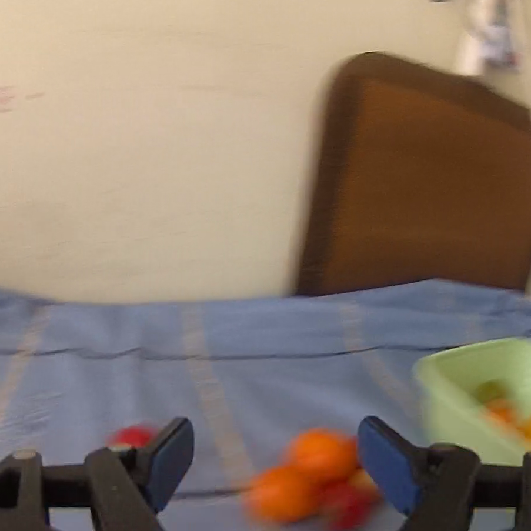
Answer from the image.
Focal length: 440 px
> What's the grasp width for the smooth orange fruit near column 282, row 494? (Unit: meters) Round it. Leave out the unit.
0.04
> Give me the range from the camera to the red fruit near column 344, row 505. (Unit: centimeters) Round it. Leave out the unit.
21
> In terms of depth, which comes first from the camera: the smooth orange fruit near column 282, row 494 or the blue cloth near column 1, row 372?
smooth orange fruit
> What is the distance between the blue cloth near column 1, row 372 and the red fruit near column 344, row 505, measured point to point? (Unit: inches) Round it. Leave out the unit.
11
